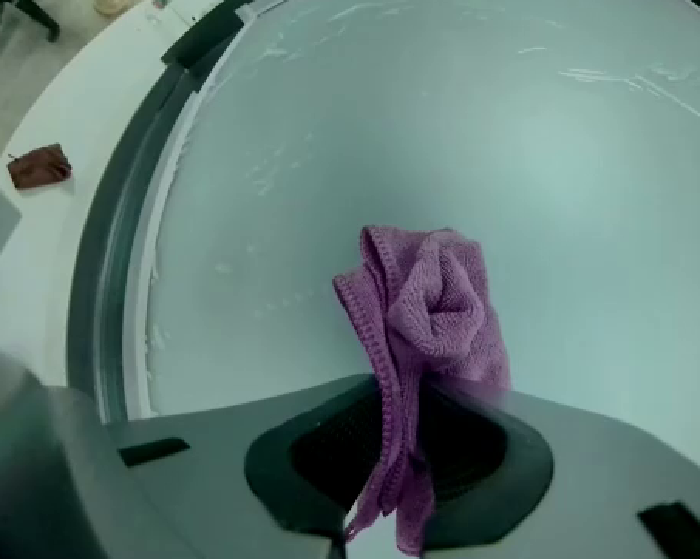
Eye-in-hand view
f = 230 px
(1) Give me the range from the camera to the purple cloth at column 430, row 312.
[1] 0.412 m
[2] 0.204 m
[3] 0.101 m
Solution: [3] 0.101 m
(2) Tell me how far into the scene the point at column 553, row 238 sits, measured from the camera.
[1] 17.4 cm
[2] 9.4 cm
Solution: [2] 9.4 cm
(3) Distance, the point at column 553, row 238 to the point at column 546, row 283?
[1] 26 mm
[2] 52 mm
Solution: [1] 26 mm
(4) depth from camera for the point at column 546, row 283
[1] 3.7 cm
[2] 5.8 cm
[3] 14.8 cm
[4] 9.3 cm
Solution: [4] 9.3 cm
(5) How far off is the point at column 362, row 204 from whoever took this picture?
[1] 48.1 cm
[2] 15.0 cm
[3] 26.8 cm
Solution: [2] 15.0 cm
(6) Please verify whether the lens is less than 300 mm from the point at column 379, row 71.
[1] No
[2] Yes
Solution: [2] Yes
